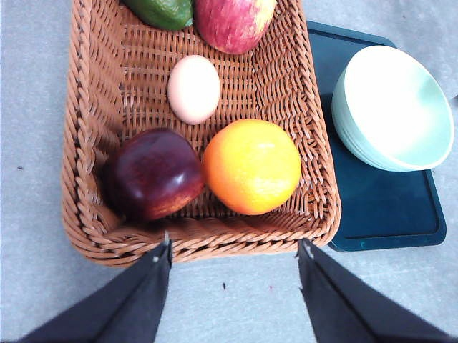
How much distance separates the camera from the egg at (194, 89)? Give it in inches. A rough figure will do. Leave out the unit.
10
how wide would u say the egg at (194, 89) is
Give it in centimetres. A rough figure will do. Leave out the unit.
4
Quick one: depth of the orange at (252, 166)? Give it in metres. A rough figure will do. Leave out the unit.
0.24
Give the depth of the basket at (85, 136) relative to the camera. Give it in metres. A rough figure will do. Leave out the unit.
0.21
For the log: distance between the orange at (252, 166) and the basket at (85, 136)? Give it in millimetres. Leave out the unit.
112
